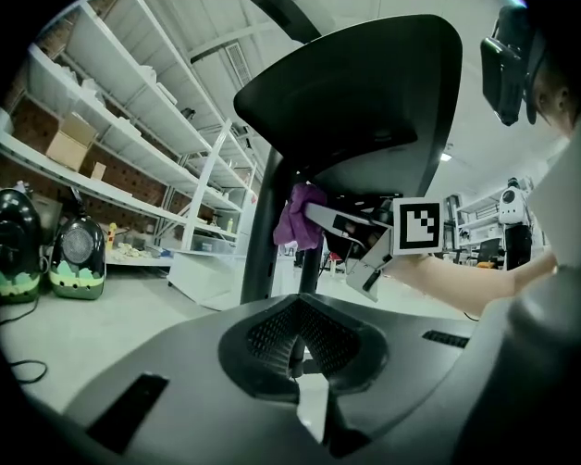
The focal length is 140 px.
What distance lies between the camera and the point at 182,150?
4.473 feet

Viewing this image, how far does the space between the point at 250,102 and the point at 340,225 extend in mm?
198

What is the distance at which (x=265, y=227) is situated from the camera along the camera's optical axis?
216 millimetres

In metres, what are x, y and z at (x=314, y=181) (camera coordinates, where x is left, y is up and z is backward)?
(-0.055, 0.120, -0.309)

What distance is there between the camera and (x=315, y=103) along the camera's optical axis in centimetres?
12.3

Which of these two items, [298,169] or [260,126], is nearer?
[260,126]

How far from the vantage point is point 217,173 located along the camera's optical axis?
6.340 feet

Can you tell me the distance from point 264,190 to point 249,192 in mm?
2482

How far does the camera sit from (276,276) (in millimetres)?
789

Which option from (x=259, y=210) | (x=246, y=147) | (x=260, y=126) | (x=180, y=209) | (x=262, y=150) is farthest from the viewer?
(x=262, y=150)

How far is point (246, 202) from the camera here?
8.132ft

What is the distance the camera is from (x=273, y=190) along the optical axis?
225mm

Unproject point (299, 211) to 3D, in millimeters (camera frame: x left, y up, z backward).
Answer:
(-14, 32, -215)

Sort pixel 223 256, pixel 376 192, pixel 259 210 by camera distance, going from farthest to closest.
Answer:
pixel 223 256 > pixel 376 192 > pixel 259 210

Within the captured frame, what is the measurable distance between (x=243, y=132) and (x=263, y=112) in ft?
10.16

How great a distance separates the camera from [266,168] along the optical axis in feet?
0.78

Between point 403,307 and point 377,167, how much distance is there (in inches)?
69.20

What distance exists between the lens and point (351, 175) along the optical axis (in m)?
0.26

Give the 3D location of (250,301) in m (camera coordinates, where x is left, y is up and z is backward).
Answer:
(0.062, -0.106, -0.199)

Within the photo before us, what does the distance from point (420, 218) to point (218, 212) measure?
275.1 cm

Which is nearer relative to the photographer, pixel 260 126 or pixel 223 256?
pixel 260 126

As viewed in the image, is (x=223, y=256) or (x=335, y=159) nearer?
(x=335, y=159)

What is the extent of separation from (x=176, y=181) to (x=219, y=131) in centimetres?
91.7
